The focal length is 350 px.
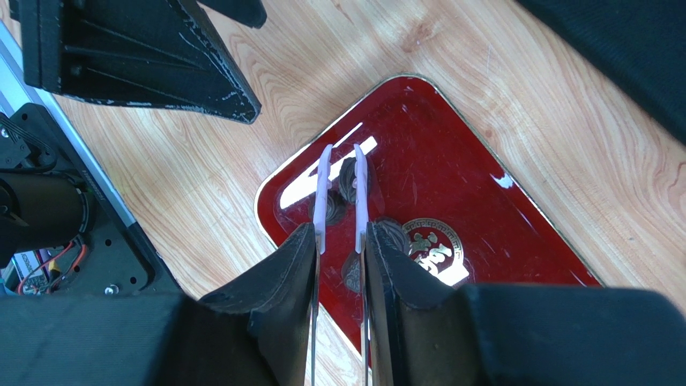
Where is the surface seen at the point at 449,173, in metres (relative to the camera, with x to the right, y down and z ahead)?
(0.083, -0.014, 0.260)

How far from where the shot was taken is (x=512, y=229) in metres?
0.253

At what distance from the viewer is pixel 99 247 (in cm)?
30.2

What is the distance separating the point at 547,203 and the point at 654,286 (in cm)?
9.0

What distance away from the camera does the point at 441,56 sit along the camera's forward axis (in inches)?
10.28

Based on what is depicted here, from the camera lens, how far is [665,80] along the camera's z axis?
0.748ft

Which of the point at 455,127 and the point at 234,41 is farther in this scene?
the point at 234,41

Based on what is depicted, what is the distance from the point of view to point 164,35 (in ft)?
0.424

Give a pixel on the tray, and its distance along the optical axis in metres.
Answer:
(499, 233), 0.255 metres

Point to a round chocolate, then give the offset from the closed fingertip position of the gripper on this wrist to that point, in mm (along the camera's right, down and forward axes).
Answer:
[346, 182], offset (7, -24, 110)

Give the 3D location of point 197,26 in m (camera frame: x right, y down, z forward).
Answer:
(-0.052, -0.061, 0.126)

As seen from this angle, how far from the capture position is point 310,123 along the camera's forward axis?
279mm

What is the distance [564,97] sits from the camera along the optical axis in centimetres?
24.8

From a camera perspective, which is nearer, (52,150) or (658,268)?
(658,268)

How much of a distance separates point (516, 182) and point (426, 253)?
0.081 m

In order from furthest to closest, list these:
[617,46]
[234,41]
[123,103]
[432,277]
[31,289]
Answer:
[31,289] → [234,41] → [617,46] → [123,103] → [432,277]

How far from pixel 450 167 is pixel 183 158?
222 millimetres

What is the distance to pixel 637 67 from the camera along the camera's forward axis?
0.231 metres

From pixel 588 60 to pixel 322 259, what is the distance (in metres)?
0.242
